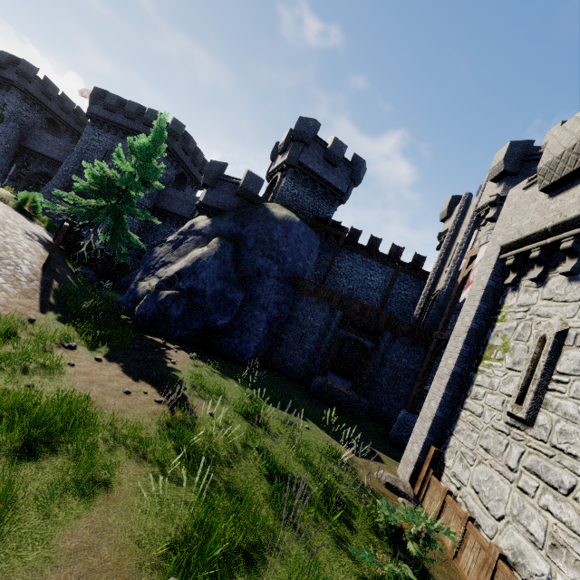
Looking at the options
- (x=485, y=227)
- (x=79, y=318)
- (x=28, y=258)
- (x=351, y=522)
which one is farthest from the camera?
(x=485, y=227)

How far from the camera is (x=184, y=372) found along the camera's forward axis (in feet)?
33.8

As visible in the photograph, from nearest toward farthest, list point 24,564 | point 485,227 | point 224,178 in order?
point 24,564 < point 485,227 < point 224,178

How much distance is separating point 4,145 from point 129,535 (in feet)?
158

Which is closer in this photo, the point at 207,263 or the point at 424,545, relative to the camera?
the point at 424,545

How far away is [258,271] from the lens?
57.0 ft

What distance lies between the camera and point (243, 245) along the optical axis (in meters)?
18.1

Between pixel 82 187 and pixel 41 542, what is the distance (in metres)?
17.0

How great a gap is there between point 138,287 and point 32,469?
12937 millimetres

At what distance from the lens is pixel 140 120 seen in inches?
1251

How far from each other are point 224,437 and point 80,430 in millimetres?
3065

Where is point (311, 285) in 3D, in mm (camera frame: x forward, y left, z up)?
(17812, -1308, 306)

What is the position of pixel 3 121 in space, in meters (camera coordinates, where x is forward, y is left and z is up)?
(33.84, 33.47, 19.62)

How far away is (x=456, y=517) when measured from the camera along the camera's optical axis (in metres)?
6.89

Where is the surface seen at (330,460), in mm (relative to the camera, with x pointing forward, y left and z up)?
(8422, -1171, -4961)

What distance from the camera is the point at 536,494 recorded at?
5484 millimetres

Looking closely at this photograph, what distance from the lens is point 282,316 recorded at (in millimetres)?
17266

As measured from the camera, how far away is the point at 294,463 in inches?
291

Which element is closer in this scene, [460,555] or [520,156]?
[460,555]

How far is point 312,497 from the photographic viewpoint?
6.39m

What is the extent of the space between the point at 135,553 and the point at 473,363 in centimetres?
952

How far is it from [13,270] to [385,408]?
723 inches

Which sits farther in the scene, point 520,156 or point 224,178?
point 224,178
